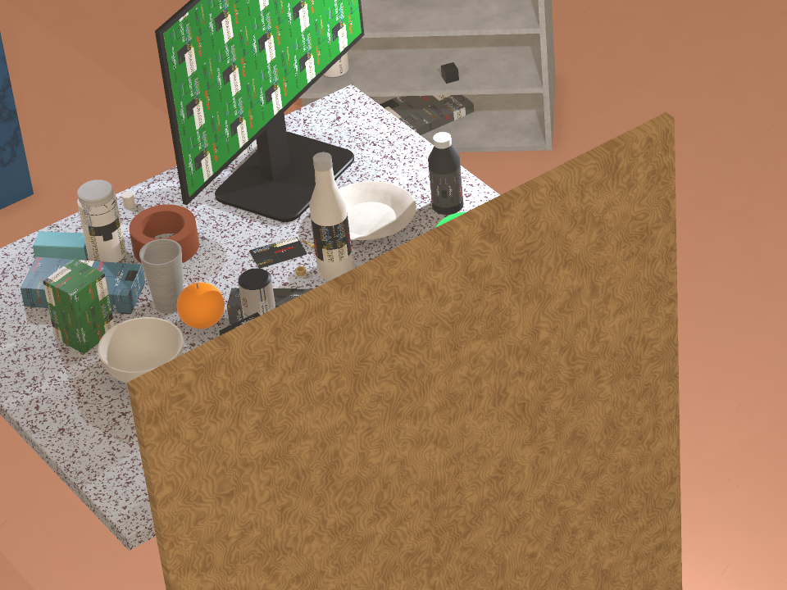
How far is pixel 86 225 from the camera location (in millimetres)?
4415

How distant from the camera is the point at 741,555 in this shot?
16.478 ft

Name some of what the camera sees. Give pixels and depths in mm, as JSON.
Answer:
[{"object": "monitor", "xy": [248, 94], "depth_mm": 4431}, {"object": "card", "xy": [278, 252], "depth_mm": 4458}]

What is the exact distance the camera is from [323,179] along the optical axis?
14.025 ft

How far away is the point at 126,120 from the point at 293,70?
6.000 ft

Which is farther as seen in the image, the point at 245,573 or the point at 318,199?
the point at 318,199

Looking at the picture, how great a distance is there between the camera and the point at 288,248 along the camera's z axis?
446.4cm

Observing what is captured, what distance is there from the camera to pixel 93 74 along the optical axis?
254.77 inches

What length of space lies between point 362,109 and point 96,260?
0.606m

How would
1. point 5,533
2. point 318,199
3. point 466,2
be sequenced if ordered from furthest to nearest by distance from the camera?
point 466,2
point 5,533
point 318,199

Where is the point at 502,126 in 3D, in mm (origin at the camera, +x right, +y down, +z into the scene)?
(253, -389, 6141)

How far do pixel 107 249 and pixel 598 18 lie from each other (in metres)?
2.344

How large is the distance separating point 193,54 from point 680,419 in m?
1.539

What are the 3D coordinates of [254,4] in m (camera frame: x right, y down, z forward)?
(-0.228, -0.478, 4.367)

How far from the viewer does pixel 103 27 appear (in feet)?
21.754

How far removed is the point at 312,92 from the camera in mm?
6029

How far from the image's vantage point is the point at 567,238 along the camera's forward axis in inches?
156.71

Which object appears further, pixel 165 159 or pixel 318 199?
pixel 165 159
